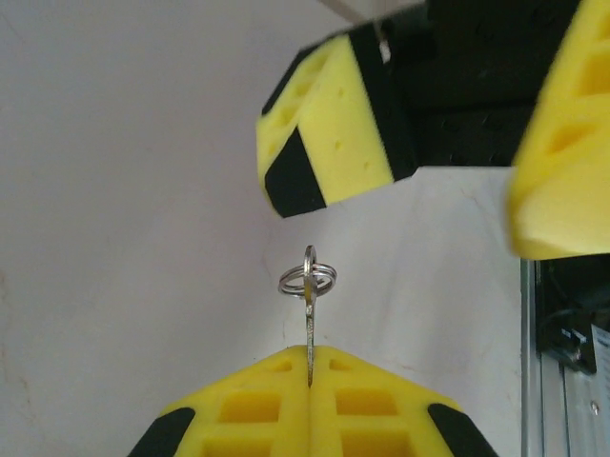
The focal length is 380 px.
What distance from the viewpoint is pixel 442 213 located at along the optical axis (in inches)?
16.28

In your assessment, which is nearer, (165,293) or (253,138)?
(165,293)

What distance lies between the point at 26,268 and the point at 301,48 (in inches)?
14.80

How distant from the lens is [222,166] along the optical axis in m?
0.325

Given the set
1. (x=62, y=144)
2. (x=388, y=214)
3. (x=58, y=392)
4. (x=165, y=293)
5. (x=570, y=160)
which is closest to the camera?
(x=570, y=160)

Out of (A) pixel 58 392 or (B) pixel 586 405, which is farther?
(B) pixel 586 405

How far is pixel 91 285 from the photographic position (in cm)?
23.8

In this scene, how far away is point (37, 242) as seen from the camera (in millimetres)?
237

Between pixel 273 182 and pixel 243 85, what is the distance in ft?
1.013

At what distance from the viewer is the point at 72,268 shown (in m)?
0.238

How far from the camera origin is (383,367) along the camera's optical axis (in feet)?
0.966

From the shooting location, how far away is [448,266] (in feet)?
1.242

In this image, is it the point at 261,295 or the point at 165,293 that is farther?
the point at 261,295

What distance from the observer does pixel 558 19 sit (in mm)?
101

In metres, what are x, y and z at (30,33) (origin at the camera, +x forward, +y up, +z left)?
(0.310, 0.162, 0.229)

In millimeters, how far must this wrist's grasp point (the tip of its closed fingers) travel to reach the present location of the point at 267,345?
181

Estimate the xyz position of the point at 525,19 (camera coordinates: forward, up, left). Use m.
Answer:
(0.106, 0.059, -0.063)

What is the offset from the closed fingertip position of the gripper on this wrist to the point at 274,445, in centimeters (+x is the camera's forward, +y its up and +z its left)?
(-3.6, 0.1, 0.6)

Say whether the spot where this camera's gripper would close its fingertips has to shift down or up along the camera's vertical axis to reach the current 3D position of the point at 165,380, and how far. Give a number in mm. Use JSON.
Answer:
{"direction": "down", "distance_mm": 59}

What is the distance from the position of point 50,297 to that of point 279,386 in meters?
0.215

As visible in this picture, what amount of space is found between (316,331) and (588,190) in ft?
0.811

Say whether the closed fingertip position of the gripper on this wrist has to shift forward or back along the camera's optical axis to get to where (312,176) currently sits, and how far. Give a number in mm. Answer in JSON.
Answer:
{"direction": "forward", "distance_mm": 27}

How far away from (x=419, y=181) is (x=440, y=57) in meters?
0.307

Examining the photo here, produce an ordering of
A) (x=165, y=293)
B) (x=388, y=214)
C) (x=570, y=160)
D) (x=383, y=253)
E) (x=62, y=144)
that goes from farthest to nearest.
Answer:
(x=388, y=214) > (x=383, y=253) > (x=62, y=144) > (x=165, y=293) > (x=570, y=160)

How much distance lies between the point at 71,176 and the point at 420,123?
244mm

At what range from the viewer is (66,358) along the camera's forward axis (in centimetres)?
21.5

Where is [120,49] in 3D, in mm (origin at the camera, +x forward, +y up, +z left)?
(341, 163, 170)
